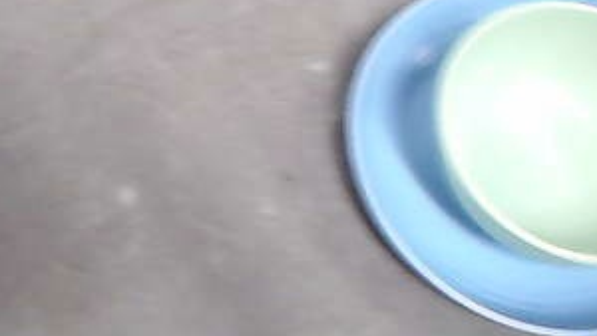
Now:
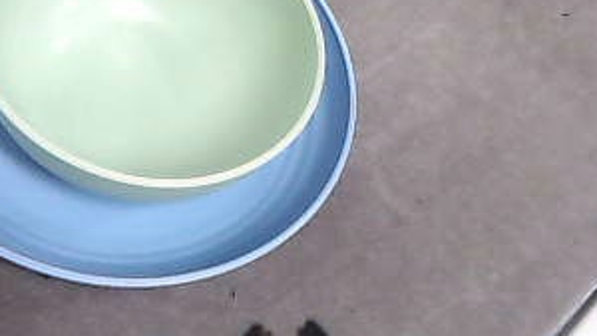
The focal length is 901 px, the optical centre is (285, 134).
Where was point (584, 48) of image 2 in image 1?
out of view
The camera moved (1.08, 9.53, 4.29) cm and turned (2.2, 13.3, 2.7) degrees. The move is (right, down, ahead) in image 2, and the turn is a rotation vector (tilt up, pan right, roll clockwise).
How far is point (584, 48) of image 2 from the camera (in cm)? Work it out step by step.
Match in image 1: out of view, so can't triangulate
Estimated depth ~ 49.3 cm
